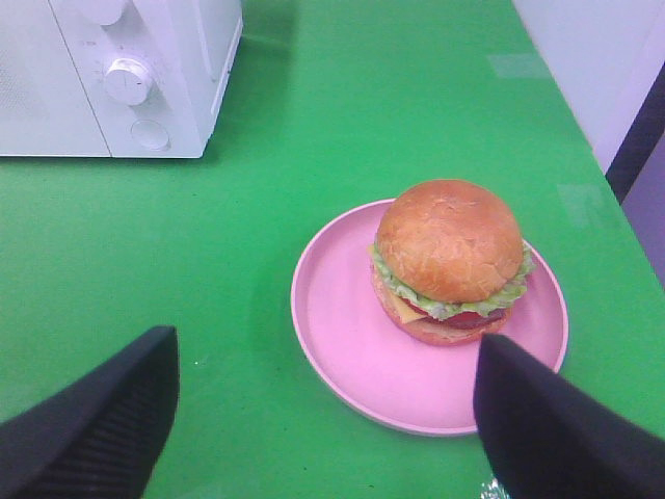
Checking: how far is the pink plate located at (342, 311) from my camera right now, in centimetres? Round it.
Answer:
40 cm
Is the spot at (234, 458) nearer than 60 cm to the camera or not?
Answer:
Yep
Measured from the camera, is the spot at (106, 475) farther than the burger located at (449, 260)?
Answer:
Nope
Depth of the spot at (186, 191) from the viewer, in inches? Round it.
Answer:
20 in
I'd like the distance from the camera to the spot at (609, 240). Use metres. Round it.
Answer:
0.46 m
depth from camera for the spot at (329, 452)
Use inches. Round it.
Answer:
13 in
